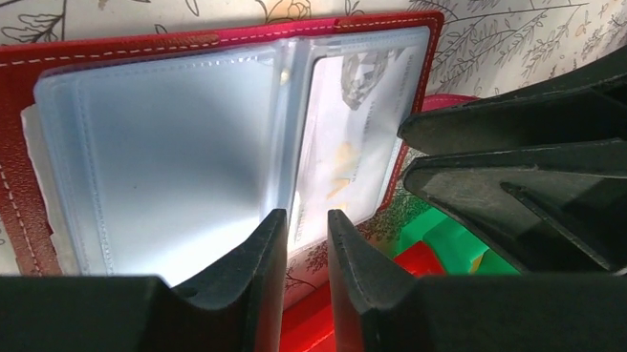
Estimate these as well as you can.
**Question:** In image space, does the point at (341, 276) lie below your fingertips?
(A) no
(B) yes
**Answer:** B

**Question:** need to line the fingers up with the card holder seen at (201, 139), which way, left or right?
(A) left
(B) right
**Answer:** A

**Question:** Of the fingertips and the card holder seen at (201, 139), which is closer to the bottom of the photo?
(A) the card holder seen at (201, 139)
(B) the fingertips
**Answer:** B

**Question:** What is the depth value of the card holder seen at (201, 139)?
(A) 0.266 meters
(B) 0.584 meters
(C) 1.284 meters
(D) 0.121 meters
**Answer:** D

